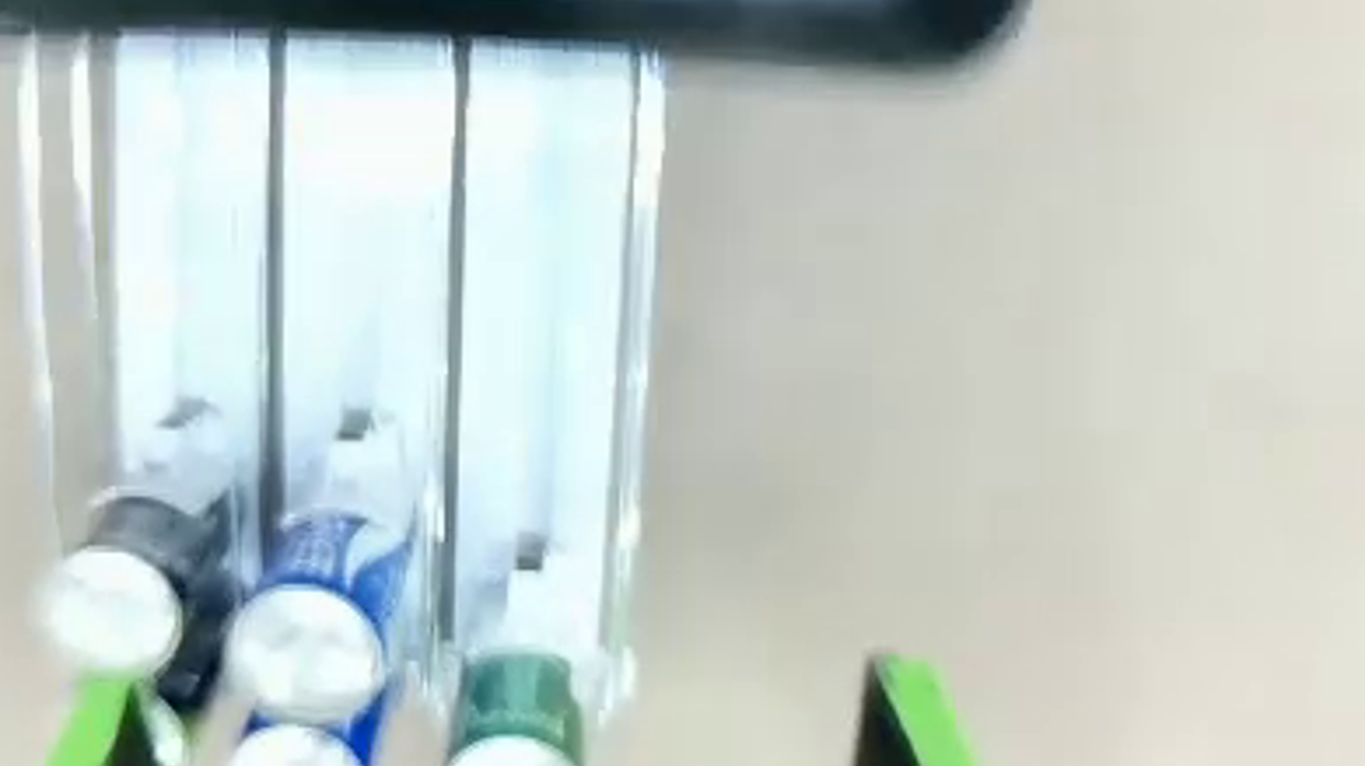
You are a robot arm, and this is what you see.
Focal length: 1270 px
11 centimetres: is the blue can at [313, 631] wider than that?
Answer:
No
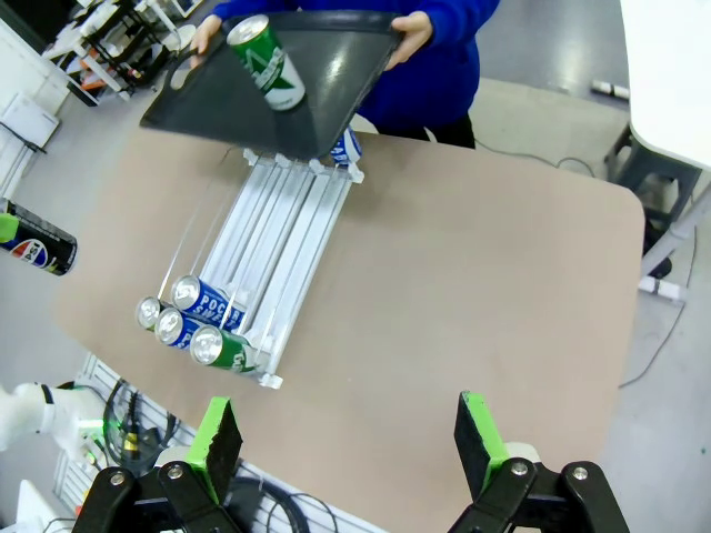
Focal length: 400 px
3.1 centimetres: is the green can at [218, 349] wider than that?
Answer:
Yes
